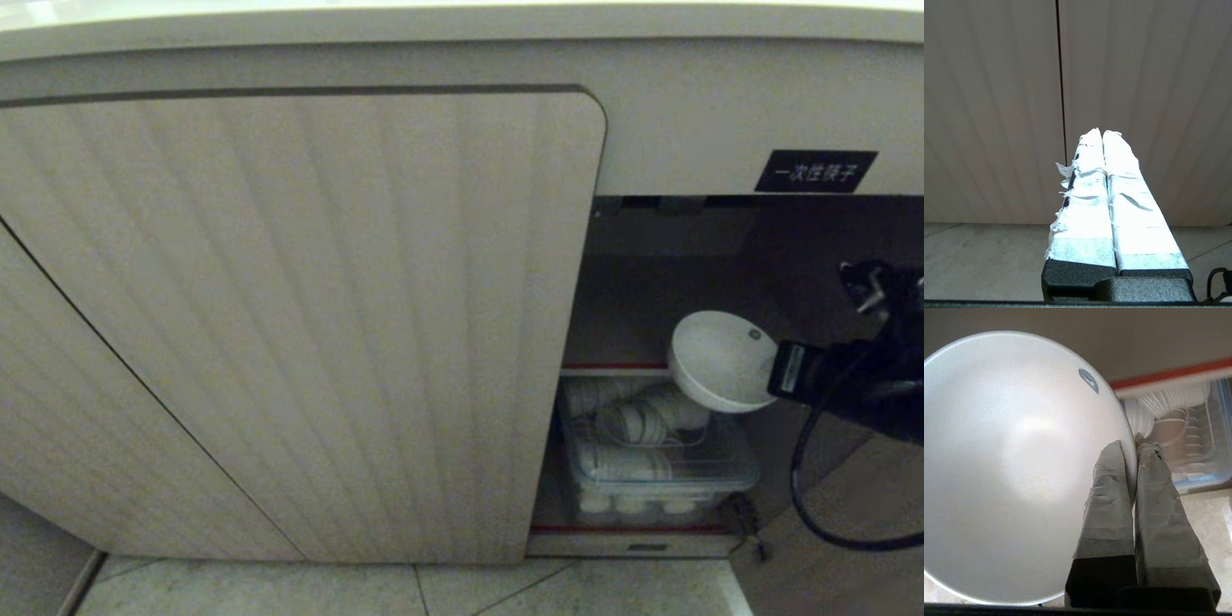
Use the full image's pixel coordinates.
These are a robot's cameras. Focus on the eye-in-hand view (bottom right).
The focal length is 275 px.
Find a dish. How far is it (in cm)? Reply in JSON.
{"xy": [994, 466], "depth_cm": 16.1}
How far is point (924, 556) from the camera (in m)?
0.125
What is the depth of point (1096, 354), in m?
0.254
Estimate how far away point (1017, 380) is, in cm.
14.3
